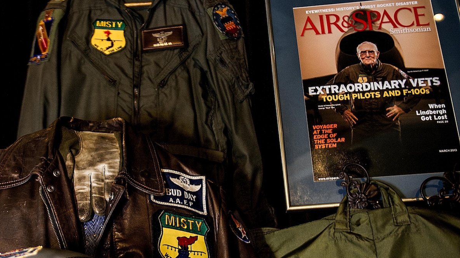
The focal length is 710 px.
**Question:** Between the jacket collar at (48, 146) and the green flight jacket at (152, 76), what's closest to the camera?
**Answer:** jacket collar

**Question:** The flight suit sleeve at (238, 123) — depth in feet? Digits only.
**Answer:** 5.3

